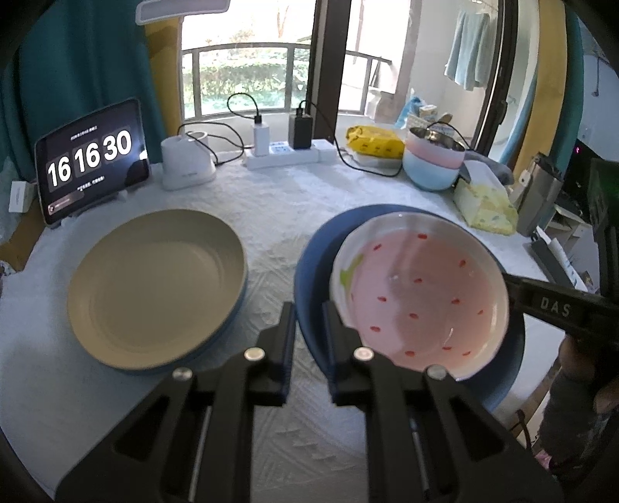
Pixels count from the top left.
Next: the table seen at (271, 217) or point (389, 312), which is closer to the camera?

Point (389, 312).

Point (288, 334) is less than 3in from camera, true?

No.

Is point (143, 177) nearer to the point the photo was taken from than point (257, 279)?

No.

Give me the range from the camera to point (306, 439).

5.3in.

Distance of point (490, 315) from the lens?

4.7in.

